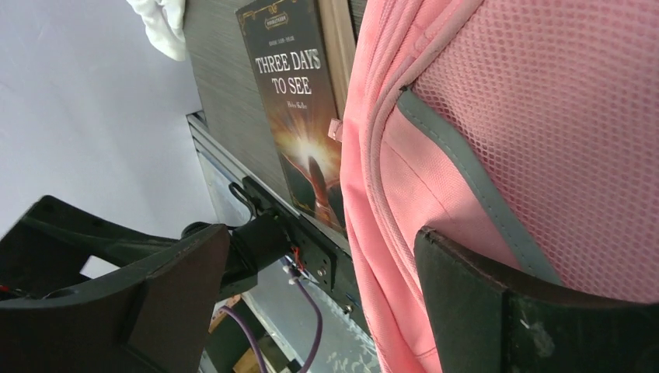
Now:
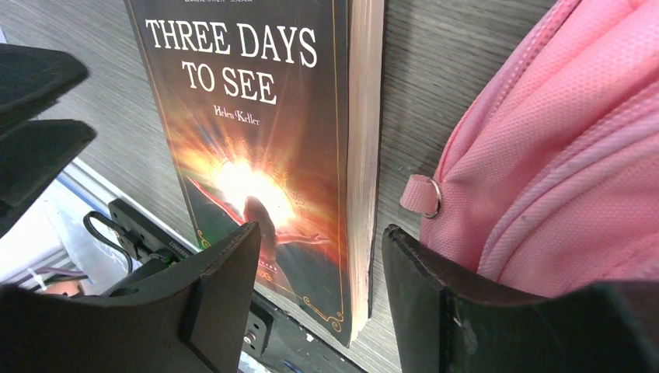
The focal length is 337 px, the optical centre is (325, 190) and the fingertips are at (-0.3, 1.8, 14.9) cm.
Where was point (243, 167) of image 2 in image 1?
[304, 137]
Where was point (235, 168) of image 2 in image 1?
[301, 139]
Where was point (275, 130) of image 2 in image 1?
[313, 110]
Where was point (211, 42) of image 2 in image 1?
[282, 65]
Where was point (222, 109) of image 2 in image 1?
[291, 103]
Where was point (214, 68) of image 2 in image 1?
[284, 79]
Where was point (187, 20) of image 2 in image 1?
[271, 55]
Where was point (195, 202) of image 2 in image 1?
[287, 170]
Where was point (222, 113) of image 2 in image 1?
[291, 105]
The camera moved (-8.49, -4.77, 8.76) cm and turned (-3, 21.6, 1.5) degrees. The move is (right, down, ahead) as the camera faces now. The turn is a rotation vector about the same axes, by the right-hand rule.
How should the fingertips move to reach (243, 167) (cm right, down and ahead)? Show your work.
Match in image 1: (304, 137)
Lens distortion: small
Without the rotation = (304, 137) rotated by (3, -21.6, -1.5) degrees = (164, 114)
Shift in x = 164 - 243 = -79 px
Pixels from centre = 164 - 325 = -161 px
Depth = (focal length · move right - pixels from centre · move ahead) / shift = (337 · (-8.49) - (-161) · 8.76) / (-79) = (-2861.13 - (-1410.36)) / (-79) = -1450.77 / (-79) = 18.4 cm
Right of the camera = (x - centre x) · depth / focal length = (243 - 325) · 18.4 / 337 = -4.5 cm
Down from the camera = (y - centre y) · depth / focal length = (167 - 190) · 18.4 / 337 = -1.3 cm
Offset = (right, down, depth) - fingertips = (-4.5, -1.3, 18.4) - (-0.3, 1.8, 14.9) = (-4.2, -3.1, 3.5) cm
If I closed now, would that point be between the fingertips? no
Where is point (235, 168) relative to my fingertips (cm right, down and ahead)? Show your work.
Match in image 1: (301, 139)
Lens distortion: small
Without the rotation = (301, 139) rotated by (3, -21.6, -1.5) degrees = (160, 117)
Shift in x = 160 - 235 = -75 px
Pixels from centre = 160 - 325 = -165 px
Depth = (focal length · move right - pixels from centre · move ahead) / shift = (337 · (-8.49) - (-165) · 8.76) / (-75) = (-2861.13 - (-1445.4)) / (-75) = -1415.73 / (-75) = 18.9 cm
Right of the camera = (x - centre x) · depth / focal length = (235 - 325) · 18.9 / 337 = -5.0 cm
Down from the camera = (y - centre y) · depth / focal length = (168 - 190) · 18.9 / 337 = -1.2 cm
Offset = (right, down, depth) - fingertips = (-5.0, -1.2, 18.9) - (-0.3, 1.8, 14.9) = (-4.7, -3.0, 4.0) cm
If I closed now, would that point be between the fingertips? no
